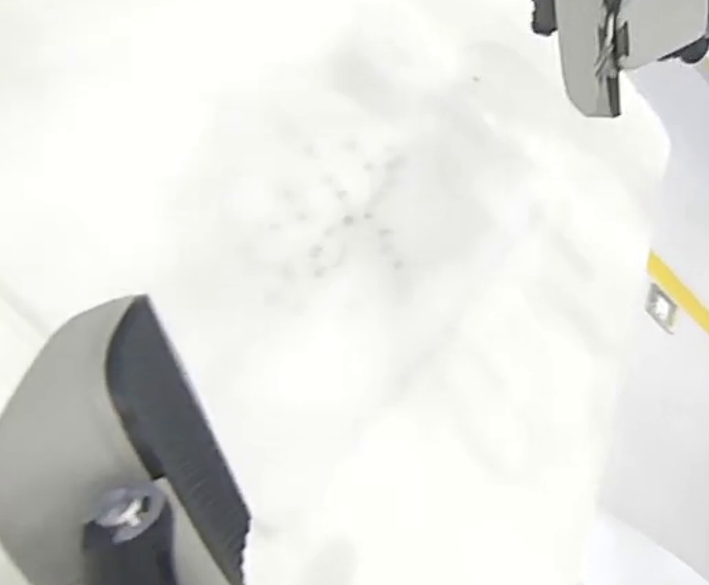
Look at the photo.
Q1. Out of the surface at (536, 440) and the surface at (313, 533), which one is the farther away?
A1. surface at (536, 440)

Q2. Estimate depth: the surface at (651, 138). I need it in inches.
A2. 25.8

Q3. What's the distance between the surface at (313, 533) and the surface at (539, 102)? I need it in inches.
A3. 15.8

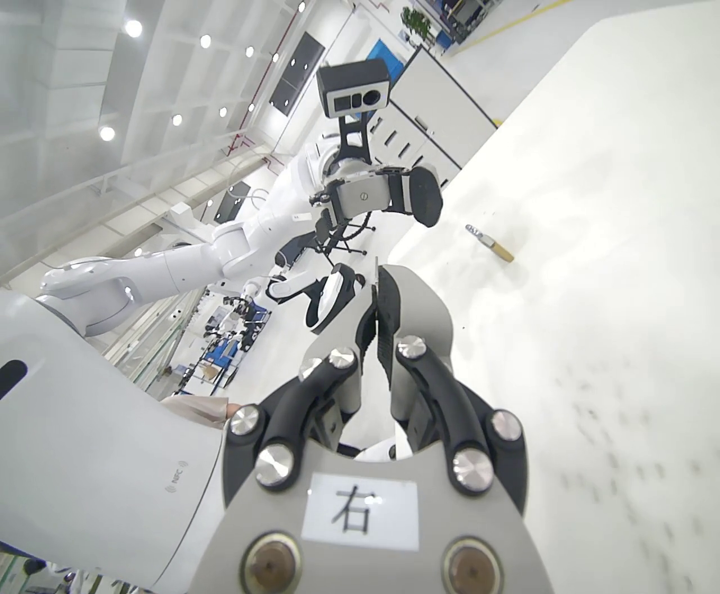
Q4. Out of the surface at (441, 234) and the surface at (157, 226), which one is the farther away?
A4. surface at (157, 226)

Q5. Estimate depth: the surface at (470, 125). I need it in inches.
A5. 80.5

Q6. What's the distance between the surface at (470, 125) and the surface at (340, 207)? I need it in inches.
A6. 88.8

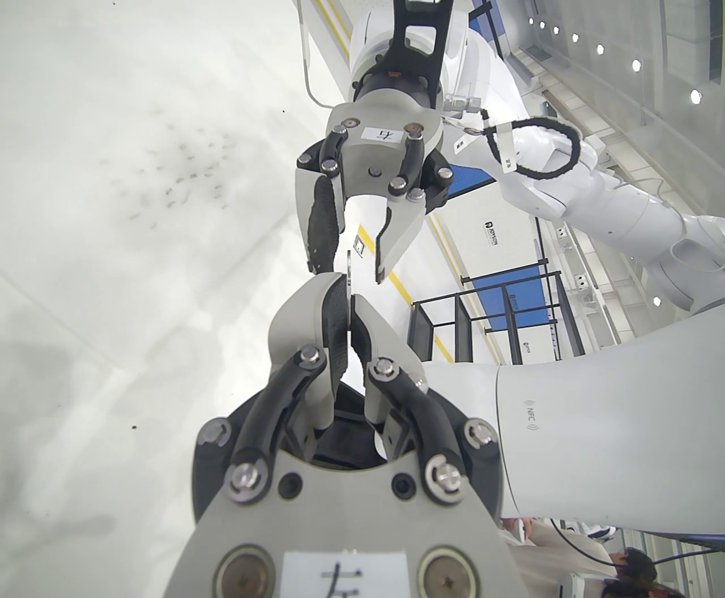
Q7. Out of the surface at (401, 286) and the surface at (526, 20), which one is the farther away?
A7. surface at (526, 20)

Q8. Estimate depth: the surface at (274, 473). I need it in inches.
A8. 2.4

Q9. What's the distance between the surface at (71, 176) and the surface at (428, 580)? I need it in inches.
A9. 10.0

